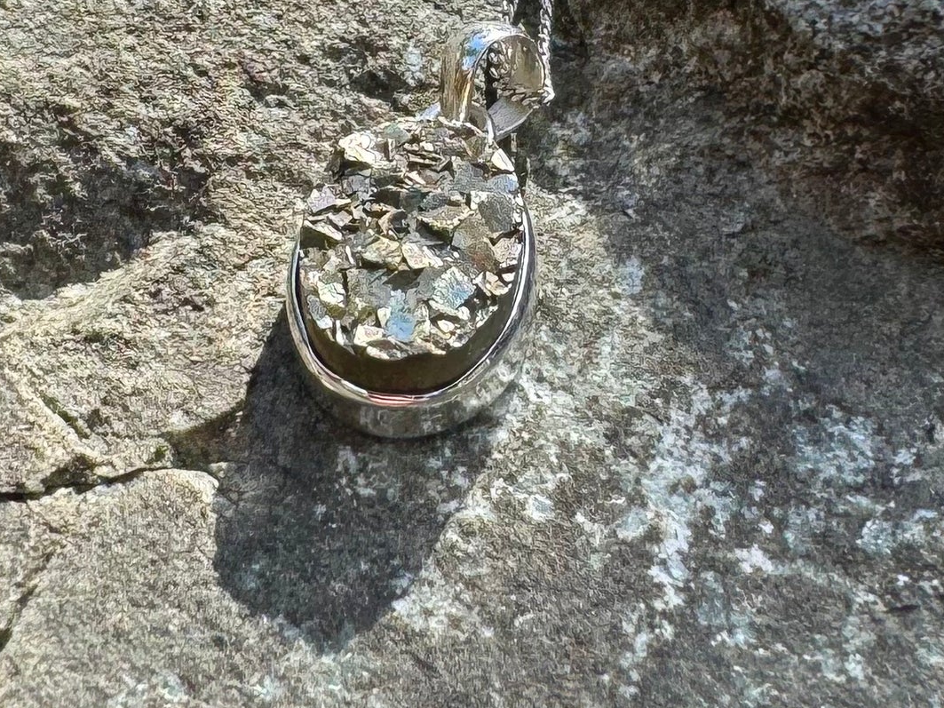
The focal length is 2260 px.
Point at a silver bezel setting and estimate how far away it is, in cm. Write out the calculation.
Position in the image: (437, 398)
Edges: (313, 391), (526, 338)
Apparent size = sqrt((526 - 313)^2 + (391 - 338)^2) = 219 px
Real size: about 1.9 cm
Depth = focal length * real size / apparent size = 2260 * 1.9 / 219 = 19.6 cm
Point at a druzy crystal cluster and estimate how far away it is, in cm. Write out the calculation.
Position in the image: (412, 239)
Edges: (357, 354), (466, 128)
Apparent size = sqrt((466 - 357)^2 + (354 - 128)^2) = 251 px
Real size: about 2.2 cm
Depth = focal length * real size / apparent size = 2260 * 2.2 / 251 = 19.8 cm
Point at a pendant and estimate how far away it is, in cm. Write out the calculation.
Position in the image: (422, 251)
Edges: (367, 430), (491, 24)
Apparent size = sqrt((491 - 367)^2 + (430 - 24)^2) = 425 px
Real size: about 3.8 cm
Depth = focal length * real size / apparent size = 2260 * 3.8 / 425 = 20.2 cm
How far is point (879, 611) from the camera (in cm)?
18.7
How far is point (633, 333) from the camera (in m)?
0.203
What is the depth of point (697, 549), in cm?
19.0
